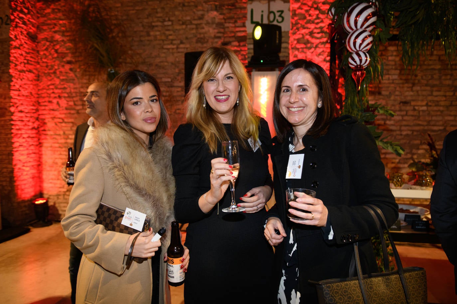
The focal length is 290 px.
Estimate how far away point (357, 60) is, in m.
2.854
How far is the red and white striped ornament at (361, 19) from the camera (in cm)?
274.6
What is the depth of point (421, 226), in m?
3.828
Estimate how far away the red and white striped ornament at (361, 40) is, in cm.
281.4
